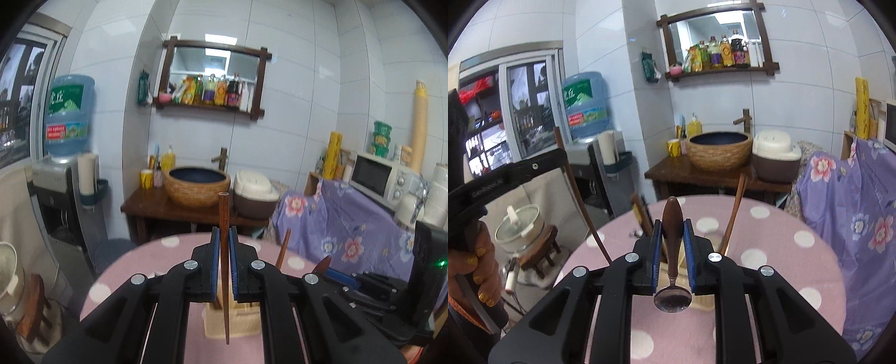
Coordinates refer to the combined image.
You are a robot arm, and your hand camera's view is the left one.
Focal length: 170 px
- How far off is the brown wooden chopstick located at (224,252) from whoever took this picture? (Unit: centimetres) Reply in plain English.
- In camera coordinates, the brown wooden chopstick located at (224,252) has a depth of 11.7 centimetres.
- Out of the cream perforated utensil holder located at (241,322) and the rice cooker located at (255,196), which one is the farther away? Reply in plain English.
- Of the two, the cream perforated utensil holder located at (241,322) and the rice cooker located at (255,196), the farther is the rice cooker.
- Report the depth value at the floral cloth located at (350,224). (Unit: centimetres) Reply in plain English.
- From where the picture was taken, the floral cloth located at (350,224) is about 79.0 centimetres away.
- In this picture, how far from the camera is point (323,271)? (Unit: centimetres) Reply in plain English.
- The camera depth at point (323,271) is 15.9 centimetres.
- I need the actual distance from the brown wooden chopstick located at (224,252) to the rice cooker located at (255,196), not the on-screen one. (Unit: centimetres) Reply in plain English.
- The brown wooden chopstick located at (224,252) and the rice cooker located at (255,196) are 69.3 centimetres apart.
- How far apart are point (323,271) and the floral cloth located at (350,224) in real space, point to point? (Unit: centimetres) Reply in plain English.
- The segment joining point (323,271) and the floral cloth located at (350,224) has a length of 89.1 centimetres.
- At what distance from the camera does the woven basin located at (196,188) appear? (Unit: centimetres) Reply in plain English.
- From the viewpoint of this photo, the woven basin located at (196,188) is 81.5 centimetres away.
